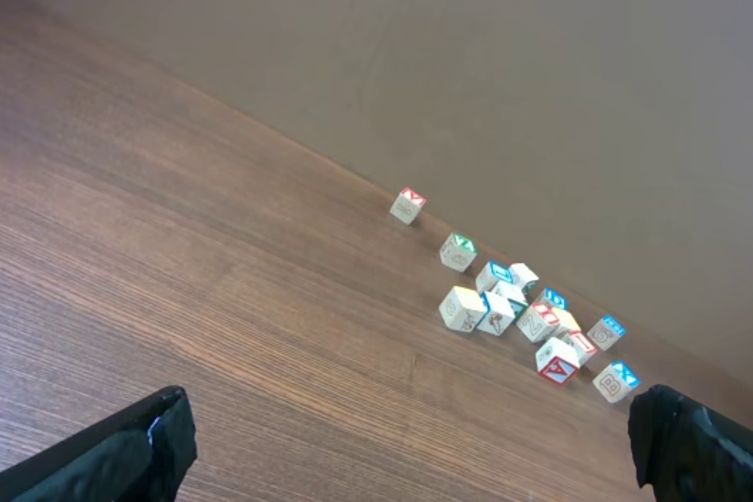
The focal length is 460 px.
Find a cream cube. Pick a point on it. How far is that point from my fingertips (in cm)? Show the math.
Where the fingertips would meet: pixel (414, 410), depth: about 9.5 cm
Cream cube: pixel (556, 354), depth: about 44.9 cm
Ahead = object depth - fingertip depth = 44.9 - 9.5 = 35.4 cm
Right of the fingertips: about 13.4 cm
Down from the fingertips: about 7.1 cm
Total distance = sqrt(ahead^2 + right^2 + down^2) = sqrt(35.4^2 + 13.4^2 + 7.1^2) = 38.5 cm
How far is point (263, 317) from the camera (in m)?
0.330
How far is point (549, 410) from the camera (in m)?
0.415
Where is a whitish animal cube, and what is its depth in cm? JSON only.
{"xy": [408, 204], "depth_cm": 56.3}
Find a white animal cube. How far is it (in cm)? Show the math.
Position in the image: (462, 309)
Edge pixels: (448, 327), (475, 292)
Size in the image = sqrt((475 - 448)^2 + (327 - 292)^2) = 44 px
Physical size: about 4.3 cm
Distance = focal length * physical size / size in the image = 460 * 4.3 / 44 = 45.0 cm
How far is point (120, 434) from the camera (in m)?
0.072
